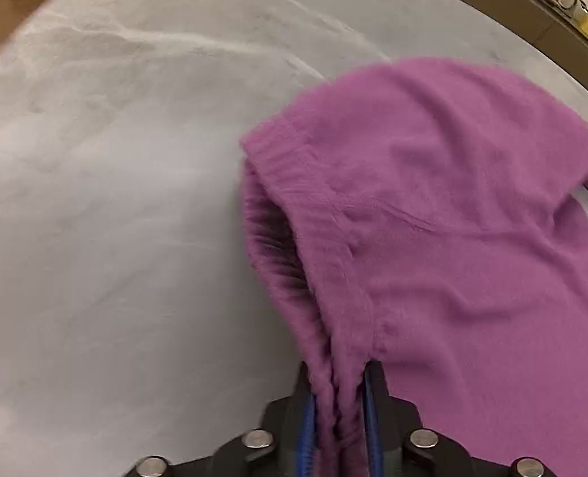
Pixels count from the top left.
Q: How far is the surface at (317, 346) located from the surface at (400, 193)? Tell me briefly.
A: Around 11.6 centimeters, point to point.
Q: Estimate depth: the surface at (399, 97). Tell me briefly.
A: Close to 20.8 centimeters.
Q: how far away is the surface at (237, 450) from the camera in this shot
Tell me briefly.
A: Its depth is about 7.0 centimeters.
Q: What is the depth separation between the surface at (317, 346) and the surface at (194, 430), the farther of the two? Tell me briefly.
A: 3.0 centimeters more distance.
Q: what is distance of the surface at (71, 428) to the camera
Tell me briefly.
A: It's about 12.6 centimeters away.
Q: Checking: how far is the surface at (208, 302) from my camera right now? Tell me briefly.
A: Around 16.6 centimeters.
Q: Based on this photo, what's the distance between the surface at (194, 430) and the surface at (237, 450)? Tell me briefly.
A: roughly 8.7 centimeters
